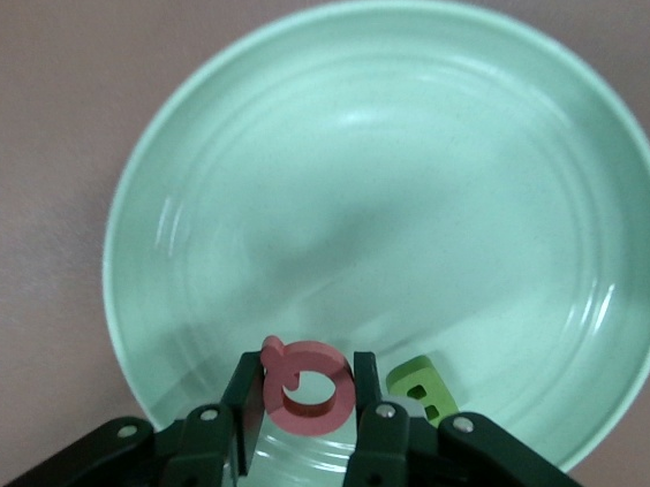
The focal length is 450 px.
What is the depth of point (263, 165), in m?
0.17
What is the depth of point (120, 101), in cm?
16.4
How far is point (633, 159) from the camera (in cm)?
14.4
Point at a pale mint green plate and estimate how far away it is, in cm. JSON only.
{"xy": [402, 166], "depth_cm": 16.6}
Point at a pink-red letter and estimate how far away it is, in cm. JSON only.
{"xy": [279, 387], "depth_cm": 15.1}
